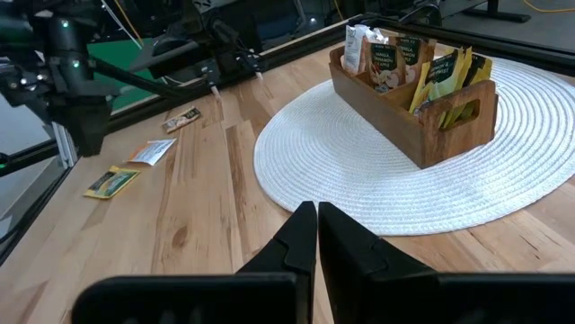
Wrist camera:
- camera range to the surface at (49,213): 0.45 meters
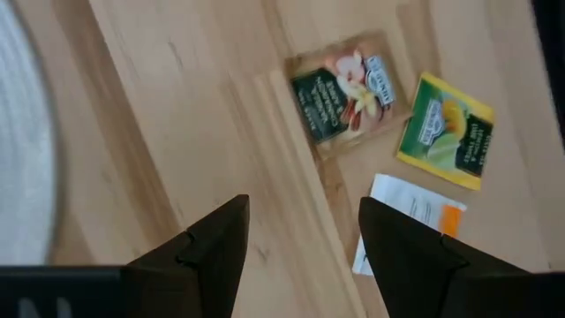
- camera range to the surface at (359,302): 0.19 meters
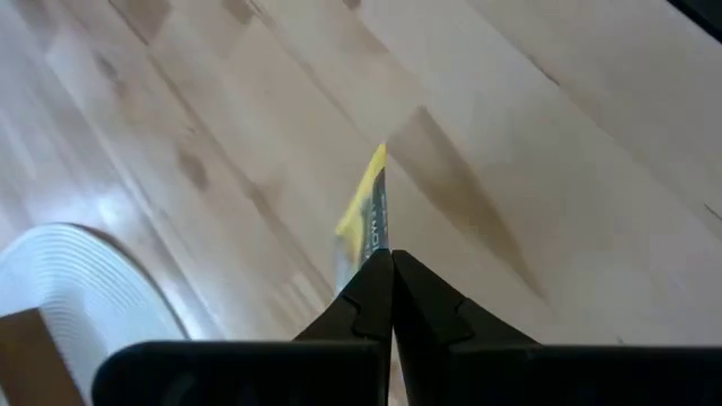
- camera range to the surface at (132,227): 0.30 meters
